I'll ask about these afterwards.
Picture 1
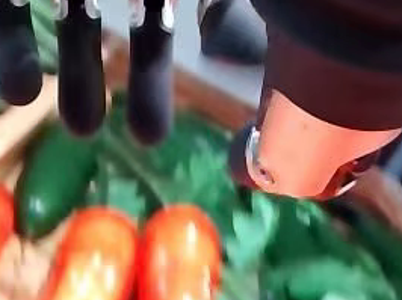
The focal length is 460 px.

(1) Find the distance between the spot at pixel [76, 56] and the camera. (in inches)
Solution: 5.0 in
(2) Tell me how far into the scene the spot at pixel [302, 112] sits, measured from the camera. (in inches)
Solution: 3.6 in
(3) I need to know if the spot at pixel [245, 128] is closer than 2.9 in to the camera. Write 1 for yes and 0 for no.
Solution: 0
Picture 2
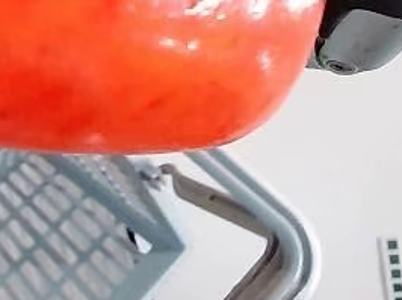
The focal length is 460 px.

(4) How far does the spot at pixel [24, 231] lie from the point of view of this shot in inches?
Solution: 13.3 in
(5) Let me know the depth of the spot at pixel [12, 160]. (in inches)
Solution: 13.9 in
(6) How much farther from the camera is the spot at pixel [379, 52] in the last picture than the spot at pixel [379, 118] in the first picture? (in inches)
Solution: 1.0 in
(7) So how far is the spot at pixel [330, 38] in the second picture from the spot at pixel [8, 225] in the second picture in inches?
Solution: 12.1 in
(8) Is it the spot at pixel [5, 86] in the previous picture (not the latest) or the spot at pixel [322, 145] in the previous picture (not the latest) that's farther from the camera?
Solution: The spot at pixel [5, 86] in the previous picture (not the latest)
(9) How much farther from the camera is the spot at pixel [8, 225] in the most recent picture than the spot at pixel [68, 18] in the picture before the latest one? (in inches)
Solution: 8.4 in
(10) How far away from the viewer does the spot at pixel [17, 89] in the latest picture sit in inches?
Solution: 2.8 in
